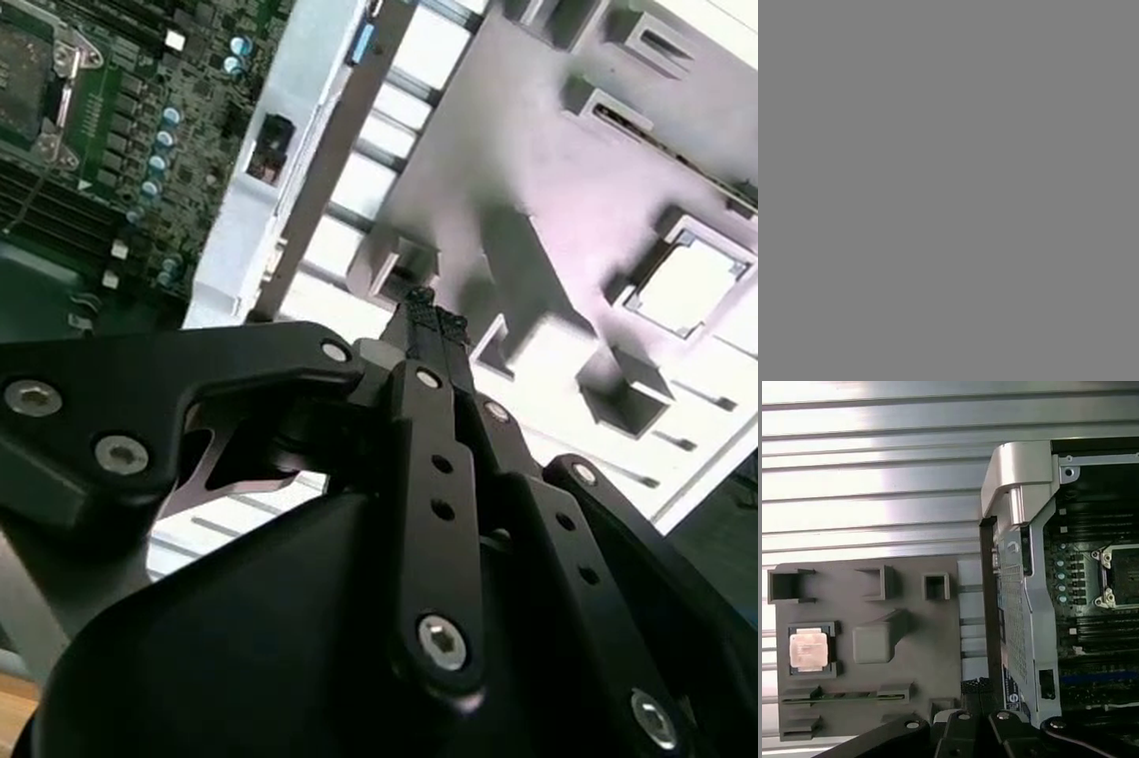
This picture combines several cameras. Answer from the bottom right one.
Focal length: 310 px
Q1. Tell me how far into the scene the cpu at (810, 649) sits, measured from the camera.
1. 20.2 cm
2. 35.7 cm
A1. 2. 35.7 cm

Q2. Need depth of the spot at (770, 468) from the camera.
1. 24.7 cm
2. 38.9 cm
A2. 2. 38.9 cm

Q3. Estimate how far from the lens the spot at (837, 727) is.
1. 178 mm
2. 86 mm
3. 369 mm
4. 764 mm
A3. 3. 369 mm

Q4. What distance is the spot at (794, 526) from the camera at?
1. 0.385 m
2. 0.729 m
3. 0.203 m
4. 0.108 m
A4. 1. 0.385 m

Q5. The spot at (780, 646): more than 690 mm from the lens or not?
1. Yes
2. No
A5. 2. No

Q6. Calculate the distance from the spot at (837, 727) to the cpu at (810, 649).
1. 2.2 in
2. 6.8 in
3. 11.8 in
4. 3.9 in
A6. 4. 3.9 in

